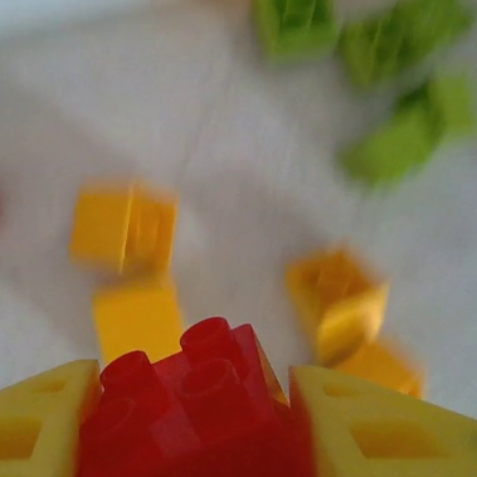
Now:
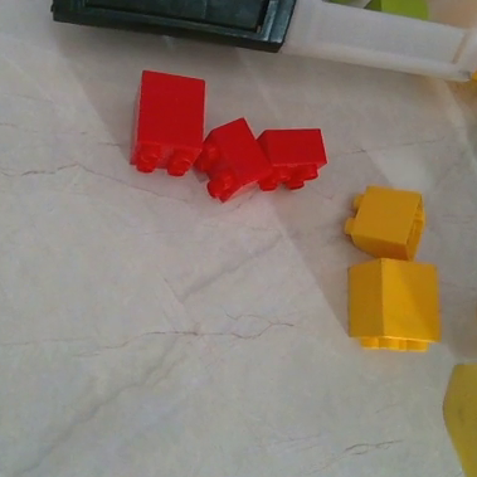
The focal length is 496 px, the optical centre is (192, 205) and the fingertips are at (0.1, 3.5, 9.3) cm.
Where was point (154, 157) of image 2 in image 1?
out of view
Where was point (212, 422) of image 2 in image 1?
out of view
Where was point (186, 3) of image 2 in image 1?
out of view
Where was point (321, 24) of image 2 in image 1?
out of view
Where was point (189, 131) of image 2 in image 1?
out of view
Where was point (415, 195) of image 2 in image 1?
[123, 194]
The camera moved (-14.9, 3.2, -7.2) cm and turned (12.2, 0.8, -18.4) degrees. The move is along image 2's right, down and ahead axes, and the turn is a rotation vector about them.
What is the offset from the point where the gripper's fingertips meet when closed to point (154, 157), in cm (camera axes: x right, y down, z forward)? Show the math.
In image 1: out of view, so can't triangulate
Depth by eye ~ 23.6 cm
Right of the camera = (x - centre x) * depth / focal length = (154 - 192) * 23.6 / 496 = -1.8 cm
Down from the camera = (y - centre y) * depth / focal length = (157 - 205) * 23.6 / 496 = -2.3 cm
Offset = (right, down, depth) - fingertips = (-1.8, -2.3, 23.6) - (0.1, 3.5, 9.3) = (-1.9, -5.8, 14.3) cm
Between the fingers? no
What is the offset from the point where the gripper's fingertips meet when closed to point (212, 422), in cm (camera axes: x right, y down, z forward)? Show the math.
In image 1: out of view, so can't triangulate
Depth by eye ~ 23.3 cm
Right of the camera = (x - centre x) * depth / focal length = (212 - 192) * 23.3 / 496 = 0.9 cm
Down from the camera = (y - centre y) * depth / focal length = (422 - 205) * 23.3 / 496 = 10.2 cm
Offset = (right, down, depth) - fingertips = (0.9, 10.2, 23.3) - (0.1, 3.5, 9.3) = (0.8, 6.7, 14.0) cm
Between the fingers? no
